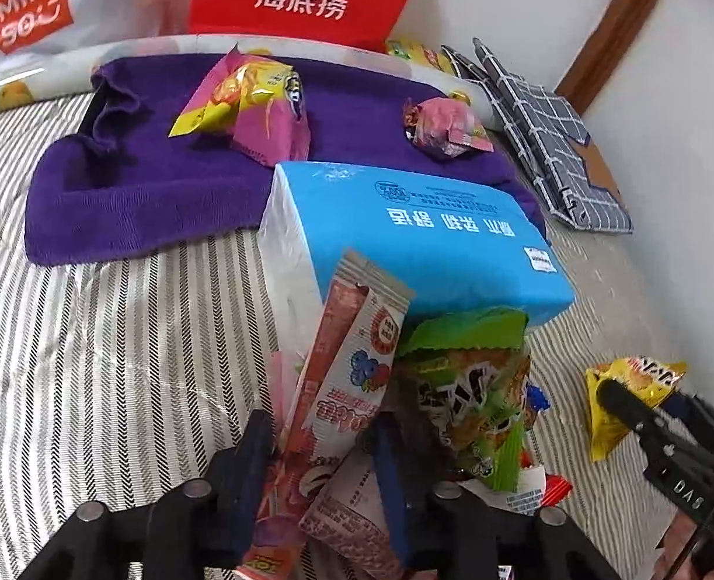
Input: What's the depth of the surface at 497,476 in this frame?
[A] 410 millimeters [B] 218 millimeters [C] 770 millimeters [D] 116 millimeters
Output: [D]
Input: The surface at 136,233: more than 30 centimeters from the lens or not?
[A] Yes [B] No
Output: [B]
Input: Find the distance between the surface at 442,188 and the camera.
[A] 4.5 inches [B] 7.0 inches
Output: [B]
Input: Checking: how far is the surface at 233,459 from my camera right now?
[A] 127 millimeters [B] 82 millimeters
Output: [B]
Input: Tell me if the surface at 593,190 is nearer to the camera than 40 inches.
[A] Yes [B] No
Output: [A]
